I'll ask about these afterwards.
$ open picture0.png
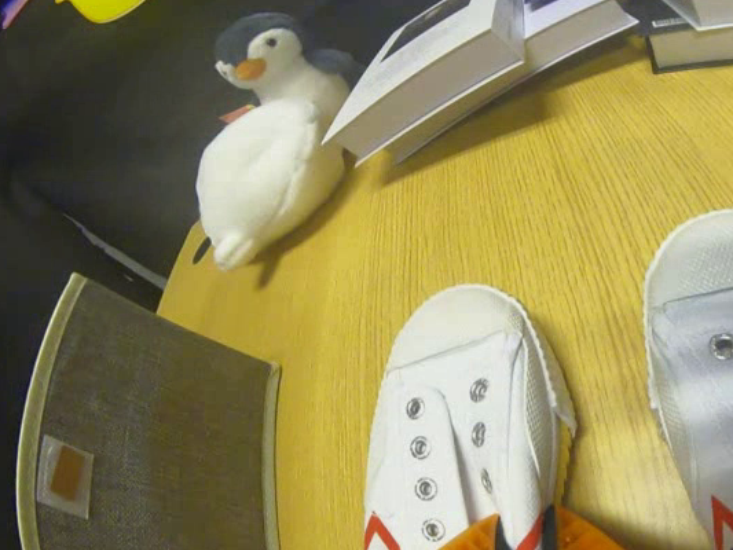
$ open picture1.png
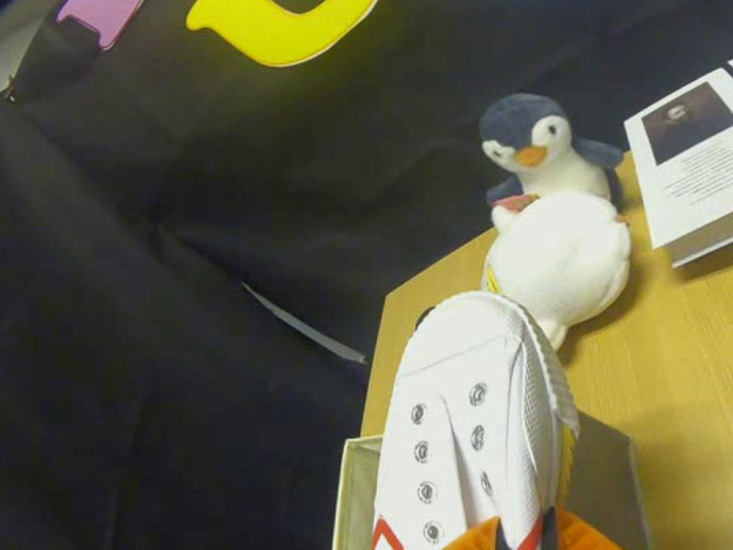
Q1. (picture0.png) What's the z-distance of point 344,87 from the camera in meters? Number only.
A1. 0.482

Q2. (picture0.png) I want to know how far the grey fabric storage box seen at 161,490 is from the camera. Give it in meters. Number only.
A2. 0.216

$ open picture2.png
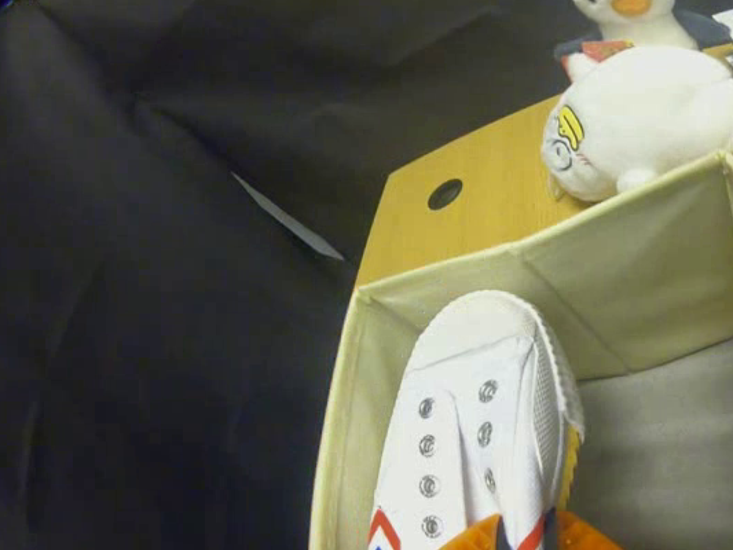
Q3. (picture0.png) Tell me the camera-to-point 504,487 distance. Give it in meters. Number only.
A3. 0.120

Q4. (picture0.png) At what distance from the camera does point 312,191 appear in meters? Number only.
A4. 0.406

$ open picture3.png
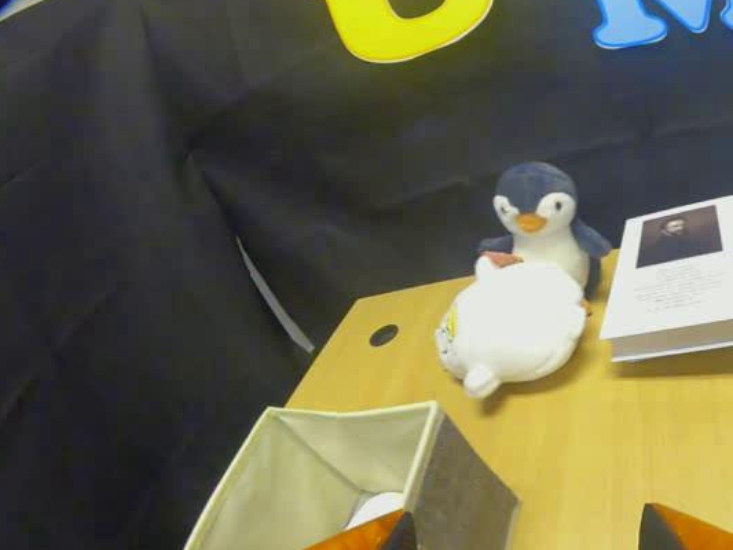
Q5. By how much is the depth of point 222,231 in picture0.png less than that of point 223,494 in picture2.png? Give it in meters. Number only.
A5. 0.238

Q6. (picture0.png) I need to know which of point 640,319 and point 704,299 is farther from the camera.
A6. point 640,319

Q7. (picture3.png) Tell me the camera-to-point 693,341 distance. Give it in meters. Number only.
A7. 0.332

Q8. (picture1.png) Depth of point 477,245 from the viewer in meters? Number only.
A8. 0.742

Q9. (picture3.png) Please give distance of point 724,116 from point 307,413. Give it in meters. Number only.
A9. 0.721

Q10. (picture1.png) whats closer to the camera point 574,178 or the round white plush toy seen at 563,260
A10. round white plush toy seen at 563,260

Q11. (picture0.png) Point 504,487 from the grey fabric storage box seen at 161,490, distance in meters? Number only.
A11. 0.203

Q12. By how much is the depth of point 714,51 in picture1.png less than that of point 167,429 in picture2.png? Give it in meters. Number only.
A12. 0.205

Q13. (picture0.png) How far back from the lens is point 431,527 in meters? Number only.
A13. 0.132

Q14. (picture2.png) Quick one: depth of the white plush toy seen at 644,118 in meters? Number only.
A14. 0.277

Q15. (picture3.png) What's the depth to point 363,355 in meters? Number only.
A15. 0.744

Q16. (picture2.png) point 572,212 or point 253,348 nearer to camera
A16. point 572,212

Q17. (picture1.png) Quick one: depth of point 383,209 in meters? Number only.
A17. 0.842

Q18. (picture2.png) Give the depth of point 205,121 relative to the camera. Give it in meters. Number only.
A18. 0.789

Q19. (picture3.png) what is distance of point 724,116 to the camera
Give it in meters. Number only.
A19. 0.489

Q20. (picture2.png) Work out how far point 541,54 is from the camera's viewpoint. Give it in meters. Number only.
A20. 0.570

